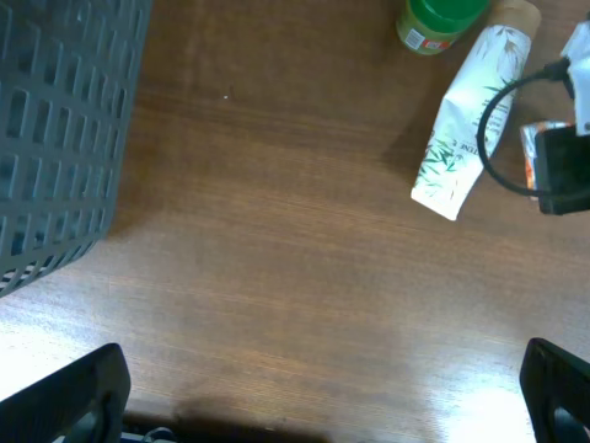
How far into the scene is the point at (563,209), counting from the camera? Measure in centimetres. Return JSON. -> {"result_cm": 28.8}
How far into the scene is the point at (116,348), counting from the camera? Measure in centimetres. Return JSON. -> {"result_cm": 9.6}
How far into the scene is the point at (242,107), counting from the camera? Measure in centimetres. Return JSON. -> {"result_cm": 41.8}
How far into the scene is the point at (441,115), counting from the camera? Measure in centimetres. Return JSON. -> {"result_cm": 38.7}
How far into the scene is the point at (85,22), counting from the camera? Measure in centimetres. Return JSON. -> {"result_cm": 29.4}
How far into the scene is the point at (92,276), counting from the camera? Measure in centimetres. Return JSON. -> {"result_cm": 43.2}
